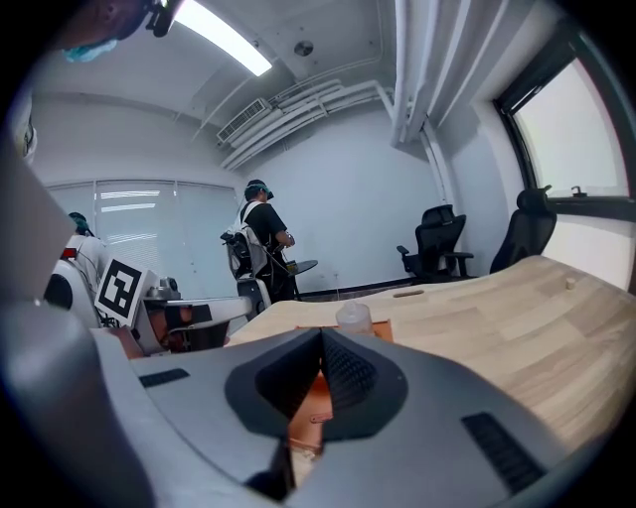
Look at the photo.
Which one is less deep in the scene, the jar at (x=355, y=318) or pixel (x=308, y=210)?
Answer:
jar at (x=355, y=318)
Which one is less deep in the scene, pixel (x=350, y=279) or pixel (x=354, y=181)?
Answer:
pixel (x=354, y=181)
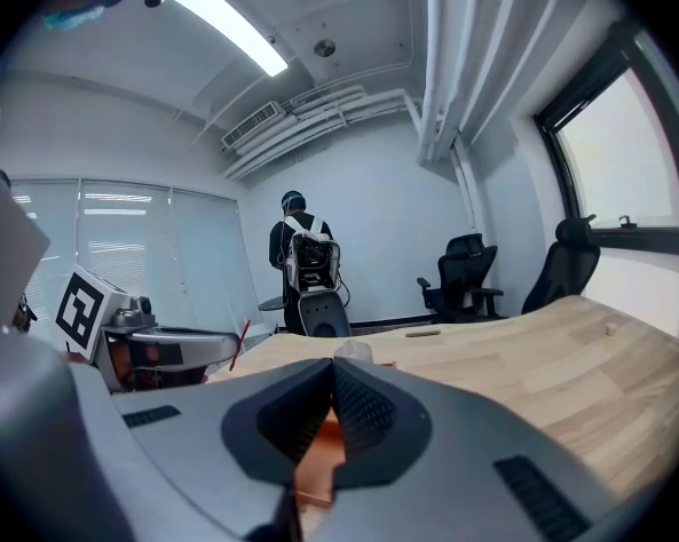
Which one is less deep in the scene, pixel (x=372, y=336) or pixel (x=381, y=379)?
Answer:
pixel (x=381, y=379)
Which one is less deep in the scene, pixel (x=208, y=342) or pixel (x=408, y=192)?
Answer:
pixel (x=208, y=342)
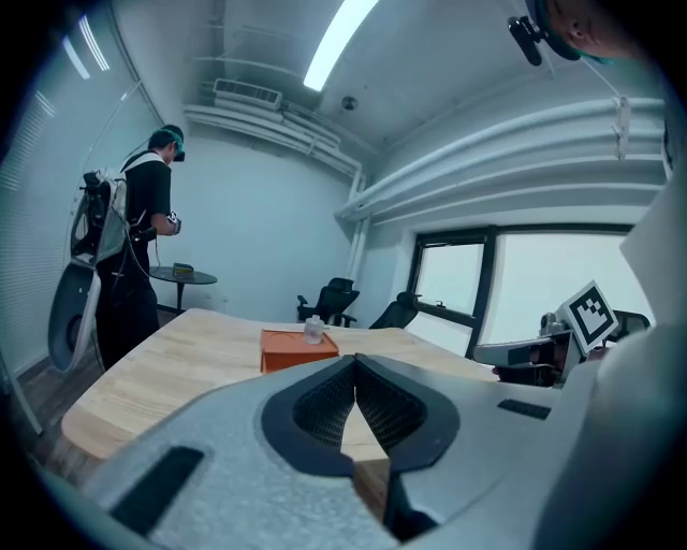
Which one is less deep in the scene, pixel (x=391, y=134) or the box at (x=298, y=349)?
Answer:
box at (x=298, y=349)
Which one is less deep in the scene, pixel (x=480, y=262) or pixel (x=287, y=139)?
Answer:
pixel (x=480, y=262)
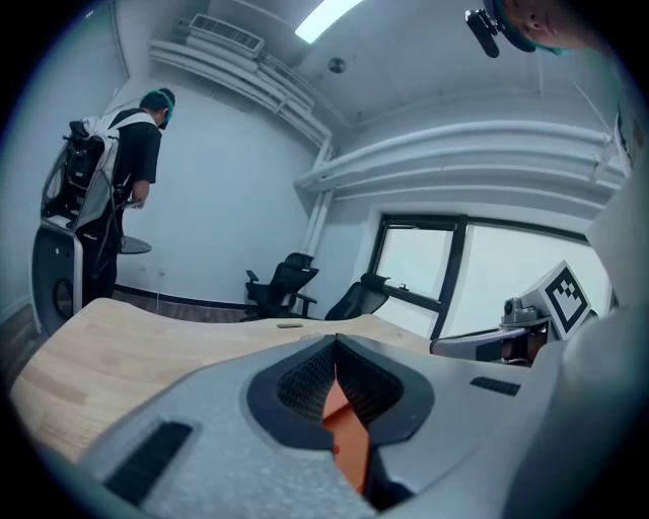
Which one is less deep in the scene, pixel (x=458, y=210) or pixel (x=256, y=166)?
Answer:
pixel (x=458, y=210)
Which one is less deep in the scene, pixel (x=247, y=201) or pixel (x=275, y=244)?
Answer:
pixel (x=247, y=201)
